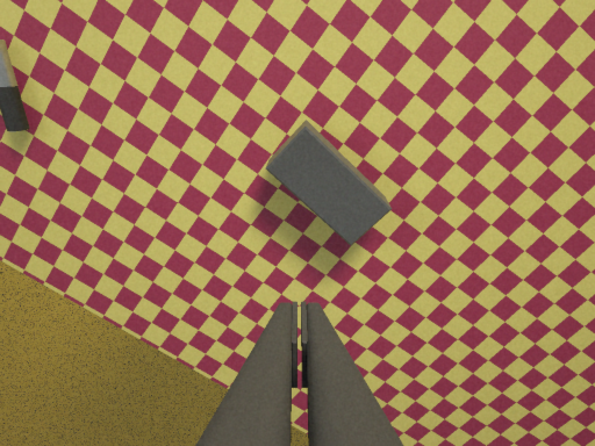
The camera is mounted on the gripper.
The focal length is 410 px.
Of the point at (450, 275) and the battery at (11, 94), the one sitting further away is the point at (450, 275).
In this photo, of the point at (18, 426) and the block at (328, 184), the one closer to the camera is the block at (328, 184).
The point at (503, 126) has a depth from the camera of 21 centimeters.
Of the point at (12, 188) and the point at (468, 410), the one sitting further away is the point at (468, 410).
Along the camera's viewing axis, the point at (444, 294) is 25 centimeters out.
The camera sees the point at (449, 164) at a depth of 22 centimeters.
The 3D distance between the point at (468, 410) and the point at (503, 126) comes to 20 centimeters.
